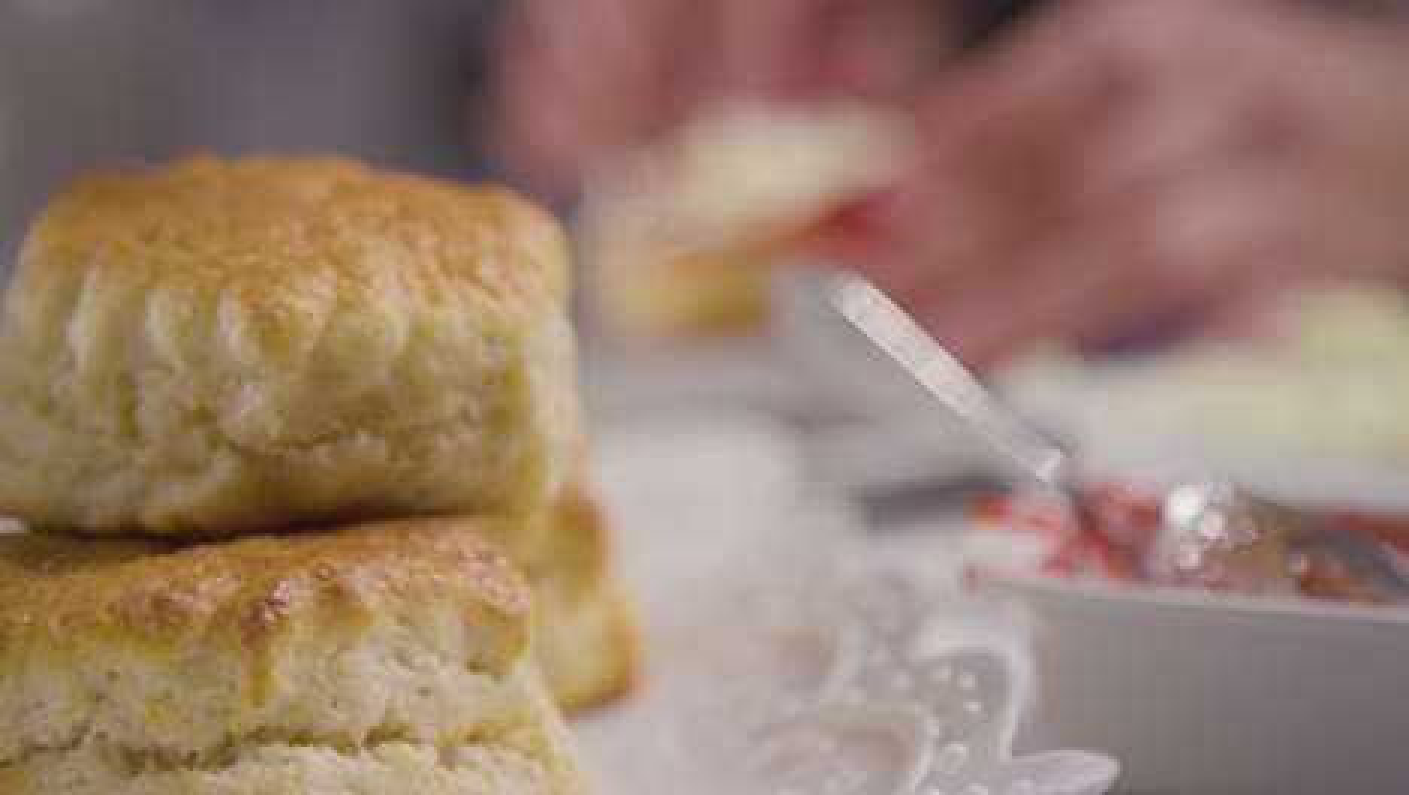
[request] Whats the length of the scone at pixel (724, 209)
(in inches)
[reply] ~3.0 in
